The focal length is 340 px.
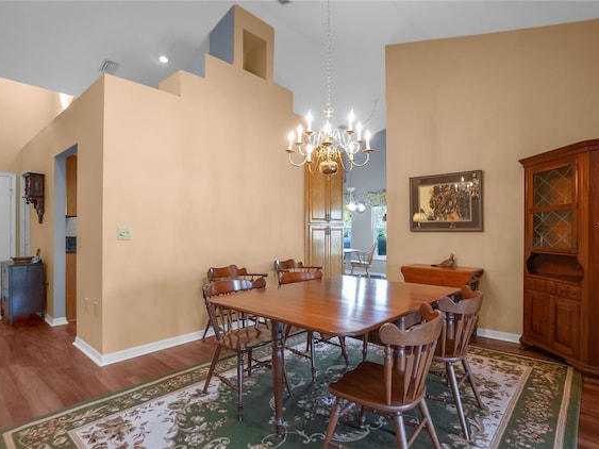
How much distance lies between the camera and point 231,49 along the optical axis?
4.32m

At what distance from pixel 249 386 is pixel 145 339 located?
1411 mm

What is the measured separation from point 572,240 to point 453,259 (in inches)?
50.2

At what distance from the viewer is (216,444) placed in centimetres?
195

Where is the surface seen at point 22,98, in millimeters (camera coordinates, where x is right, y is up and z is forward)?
(-5028, 2290, 6139)

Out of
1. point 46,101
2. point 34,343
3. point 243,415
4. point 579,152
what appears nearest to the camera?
point 243,415

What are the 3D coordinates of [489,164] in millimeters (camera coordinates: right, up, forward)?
(2182, 689, 3952)

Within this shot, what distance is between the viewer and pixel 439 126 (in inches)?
170

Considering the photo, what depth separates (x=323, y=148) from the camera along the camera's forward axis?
3.02 metres

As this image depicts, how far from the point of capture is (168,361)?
3211 mm

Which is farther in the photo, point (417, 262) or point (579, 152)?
point (417, 262)

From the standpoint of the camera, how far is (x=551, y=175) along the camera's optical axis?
3.31 metres

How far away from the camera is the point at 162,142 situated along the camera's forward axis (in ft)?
11.7

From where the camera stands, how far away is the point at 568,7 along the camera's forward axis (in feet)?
10.9

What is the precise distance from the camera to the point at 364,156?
389 inches

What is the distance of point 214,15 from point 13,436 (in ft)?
15.2

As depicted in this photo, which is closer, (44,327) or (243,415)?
(243,415)

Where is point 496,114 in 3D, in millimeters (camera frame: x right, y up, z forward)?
(2235, 1251, 3917)

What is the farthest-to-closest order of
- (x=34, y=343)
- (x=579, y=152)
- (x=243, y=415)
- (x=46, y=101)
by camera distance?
(x=46, y=101)
(x=34, y=343)
(x=579, y=152)
(x=243, y=415)

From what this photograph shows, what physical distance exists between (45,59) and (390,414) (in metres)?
5.13

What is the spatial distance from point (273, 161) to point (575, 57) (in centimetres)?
349

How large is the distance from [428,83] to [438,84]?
0.45ft

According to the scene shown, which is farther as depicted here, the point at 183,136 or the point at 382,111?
the point at 382,111
